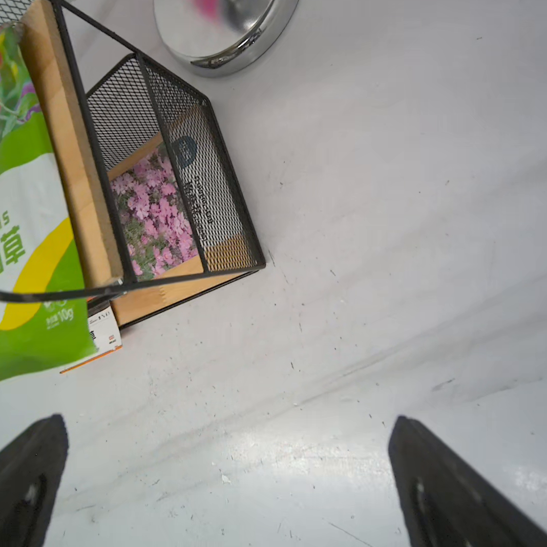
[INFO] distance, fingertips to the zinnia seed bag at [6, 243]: 15.7 centimeters
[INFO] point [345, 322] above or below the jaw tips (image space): above
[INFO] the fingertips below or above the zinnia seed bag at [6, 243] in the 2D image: below
